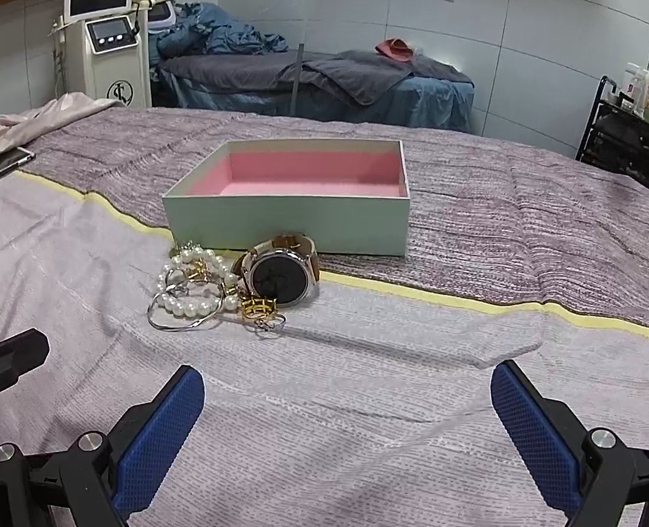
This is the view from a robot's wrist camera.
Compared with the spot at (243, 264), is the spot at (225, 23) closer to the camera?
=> No.
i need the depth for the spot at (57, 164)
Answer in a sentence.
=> Seen from the camera, the spot at (57, 164) lies at a depth of 453 mm.
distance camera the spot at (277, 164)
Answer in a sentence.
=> Measured from the camera, the spot at (277, 164) is 393 mm away.
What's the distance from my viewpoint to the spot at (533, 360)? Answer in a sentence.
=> From the viewpoint of this photo, the spot at (533, 360) is 175 mm away.
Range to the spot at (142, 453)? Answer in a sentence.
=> The photo places the spot at (142, 453) at a depth of 69 mm.
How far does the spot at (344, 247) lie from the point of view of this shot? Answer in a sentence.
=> The spot at (344, 247) appears at a camera distance of 273 mm.
